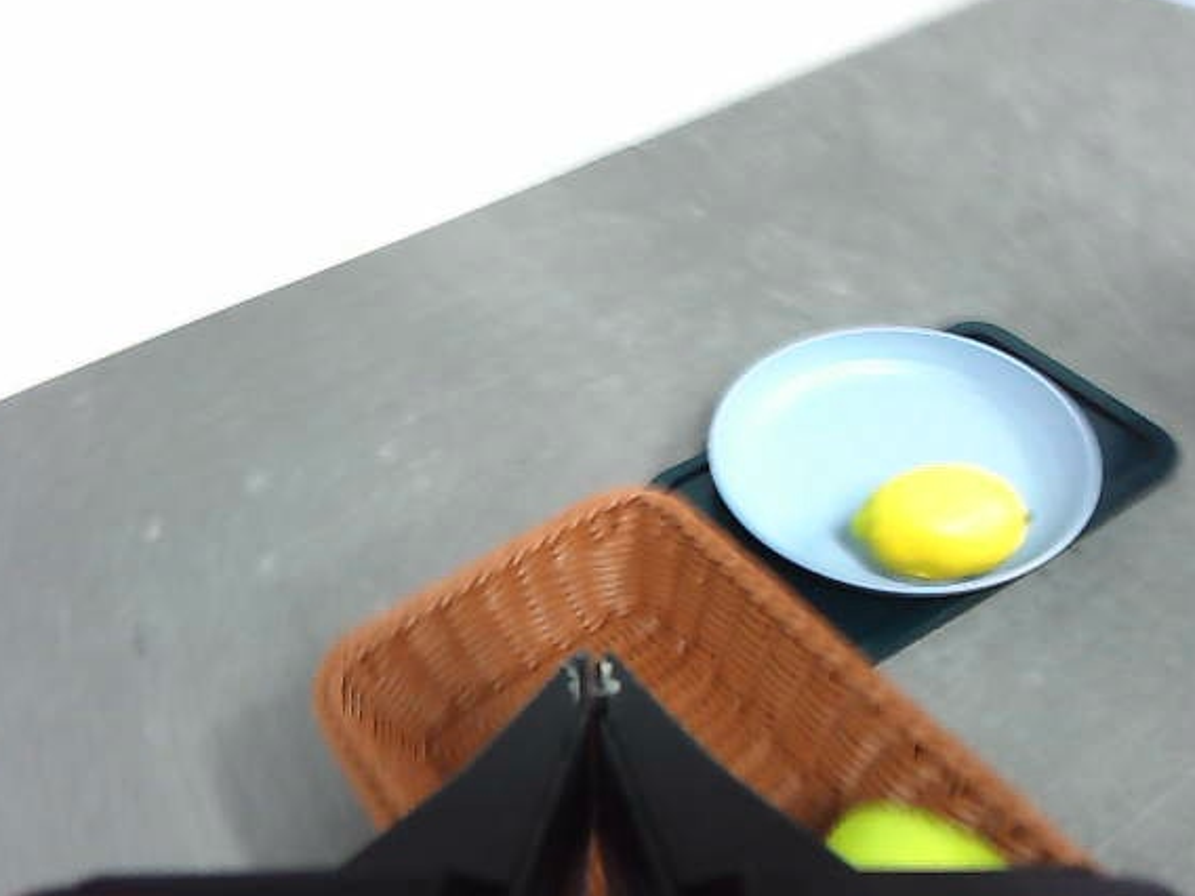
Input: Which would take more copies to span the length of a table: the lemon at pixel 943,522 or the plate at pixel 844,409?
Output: the lemon
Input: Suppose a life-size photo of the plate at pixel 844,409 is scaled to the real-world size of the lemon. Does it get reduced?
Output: yes
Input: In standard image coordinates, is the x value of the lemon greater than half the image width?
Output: yes
